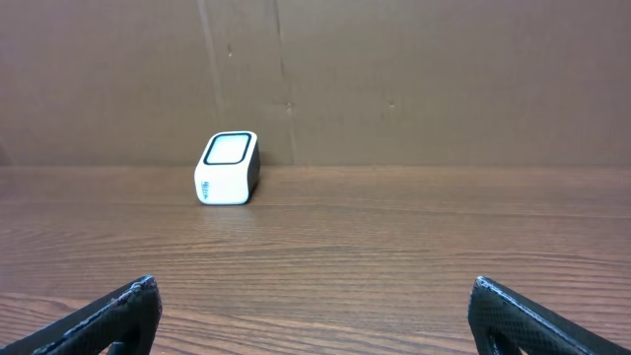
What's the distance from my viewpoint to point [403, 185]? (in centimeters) The depth is 54 cm.
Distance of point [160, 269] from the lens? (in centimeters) Around 40 cm.
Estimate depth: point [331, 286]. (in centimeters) Estimated at 35 cm.
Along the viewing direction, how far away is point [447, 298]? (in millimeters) About 321 mm from the camera.
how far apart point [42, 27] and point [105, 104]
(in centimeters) Somewhere around 18 cm.
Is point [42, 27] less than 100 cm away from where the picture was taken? yes
